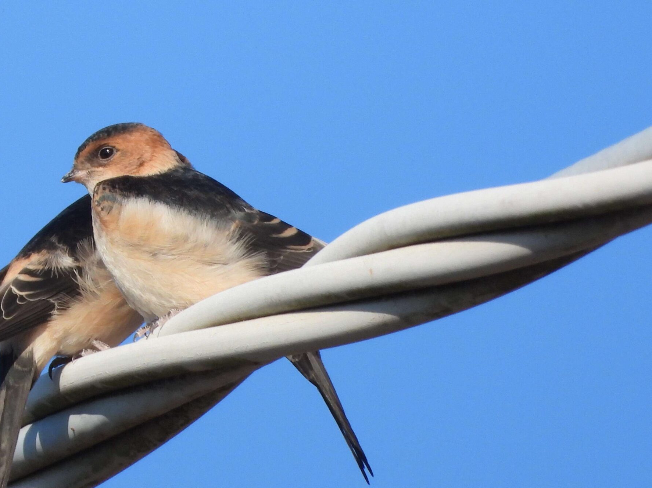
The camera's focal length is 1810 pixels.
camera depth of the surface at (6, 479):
46cm
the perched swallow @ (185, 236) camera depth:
58cm
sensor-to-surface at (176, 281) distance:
57cm
